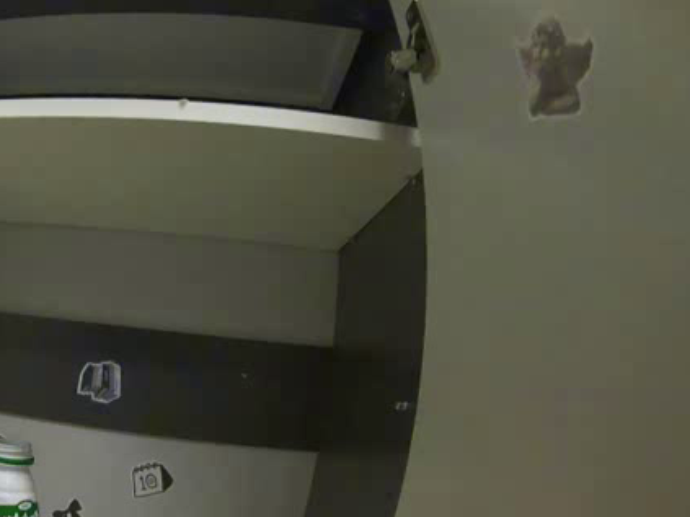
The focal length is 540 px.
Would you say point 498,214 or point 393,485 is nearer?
point 498,214

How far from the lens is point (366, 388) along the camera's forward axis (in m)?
0.396

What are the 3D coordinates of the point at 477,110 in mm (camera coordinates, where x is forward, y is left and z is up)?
(232, -68, 76)

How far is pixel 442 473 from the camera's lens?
218mm

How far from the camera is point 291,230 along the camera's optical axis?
0.492 meters

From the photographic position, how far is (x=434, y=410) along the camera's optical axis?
0.242 meters

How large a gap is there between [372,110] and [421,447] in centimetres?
29.6

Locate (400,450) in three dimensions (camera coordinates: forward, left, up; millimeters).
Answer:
(300, -42, -126)

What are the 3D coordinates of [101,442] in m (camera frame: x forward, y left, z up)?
(0.434, 0.223, -0.205)

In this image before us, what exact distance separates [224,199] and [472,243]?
24.1 cm

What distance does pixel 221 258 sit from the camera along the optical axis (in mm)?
514

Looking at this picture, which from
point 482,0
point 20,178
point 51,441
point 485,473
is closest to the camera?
point 485,473

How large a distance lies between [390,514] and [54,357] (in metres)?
0.361

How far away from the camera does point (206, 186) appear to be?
1.266 ft

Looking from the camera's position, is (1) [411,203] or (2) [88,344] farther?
(2) [88,344]

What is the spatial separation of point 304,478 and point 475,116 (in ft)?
1.351

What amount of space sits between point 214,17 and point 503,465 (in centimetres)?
42.5

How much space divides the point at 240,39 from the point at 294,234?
21.4 centimetres

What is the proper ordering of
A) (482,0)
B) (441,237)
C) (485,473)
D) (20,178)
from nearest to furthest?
(485,473) → (482,0) → (441,237) → (20,178)

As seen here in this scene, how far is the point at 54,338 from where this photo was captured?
1.459 feet

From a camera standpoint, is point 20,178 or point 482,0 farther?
point 20,178

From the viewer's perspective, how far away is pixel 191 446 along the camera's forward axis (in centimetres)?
45.9

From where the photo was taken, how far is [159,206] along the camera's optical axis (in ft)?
1.416
